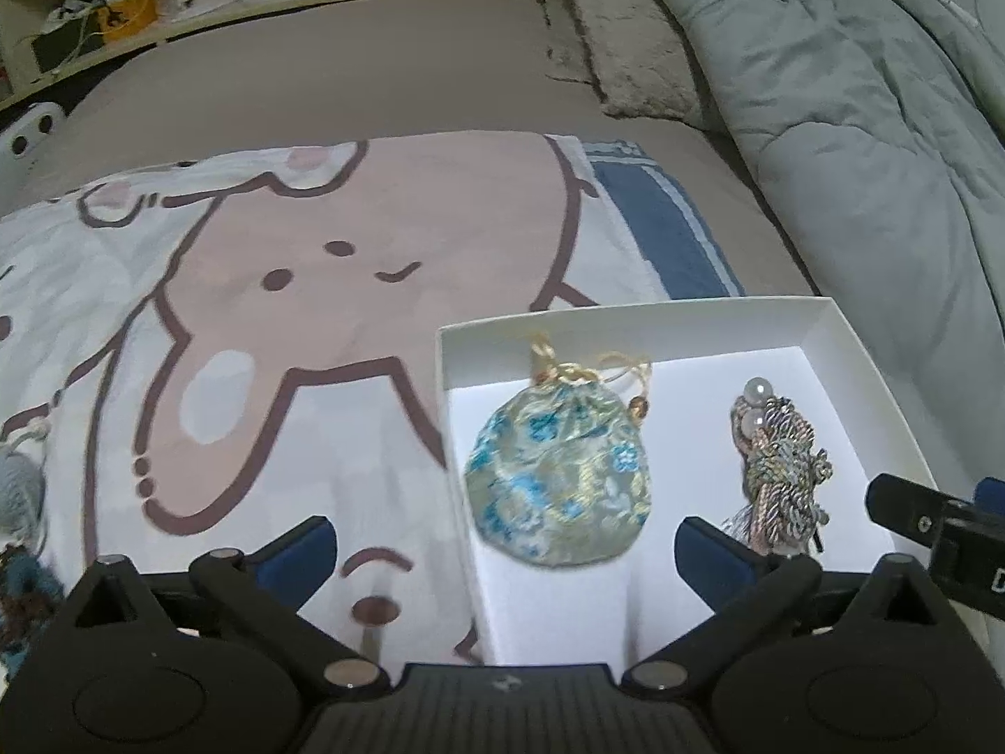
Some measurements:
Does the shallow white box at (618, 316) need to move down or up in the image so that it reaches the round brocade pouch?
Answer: down
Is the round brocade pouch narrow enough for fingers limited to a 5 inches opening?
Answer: yes
